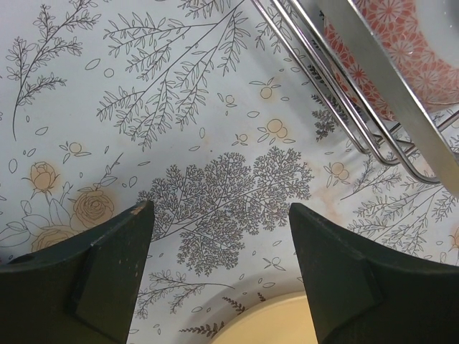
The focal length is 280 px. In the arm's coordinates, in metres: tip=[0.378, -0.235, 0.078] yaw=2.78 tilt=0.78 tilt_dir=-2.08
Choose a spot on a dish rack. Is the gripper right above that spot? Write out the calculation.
Dish rack: at (426, 140)
Spot straight below the gripper: (210, 190)
Offset right in the picture ≈ 0.068 m
Offset up in the picture ≈ 0.037 m
Picture right, in the arm's axes = (cos(yaw), sin(yaw)) = (cos(2.78), sin(2.78)) = (-0.935, 0.354)
Picture up, in the arm's axes = (-sin(yaw), cos(yaw)) = (-0.354, -0.935)
Move = offset right × picture right + offset up × picture up = 0.068 × (-0.935, 0.354) + 0.037 × (-0.354, -0.935) = (-0.077, -0.011) m
Goal = tip + move = (0.378, -0.235) + (-0.077, -0.011) = (0.301, -0.246) m
Length of the move = √((-0.077)² + (-0.011)²) = 0.078 m
Lined up (within 0.02 m)? 0.078 ≥ 0.02, so no
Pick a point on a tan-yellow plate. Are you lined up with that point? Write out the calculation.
Tan-yellow plate: at (281, 320)
Spot straight below the gripper: (210, 190)
Offset right in the picture ≈ 0.056 m
Offset up in the picture ≈ -0.106 m
Picture right, in the arm's axes = (cos(yaw), sin(yaw)) = (cos(2.78), sin(2.78)) = (-0.935, 0.354)
Picture up, in the arm's axes = (-sin(yaw), cos(yaw)) = (-0.354, -0.935)
Move = offset right × picture right + offset up × picture up = 0.056 × (-0.935, 0.354) + (-0.106) × (-0.354, -0.935) = (-0.015, 0.119) m
Goal = tip + move = (0.378, -0.235) + (-0.015, 0.119) = (0.363, -0.116) m
Length of the move = √((-0.015)² + 0.119²) = 0.120 m
Lined up (within 0.02 m)? 0.120 ≥ 0.02, so no
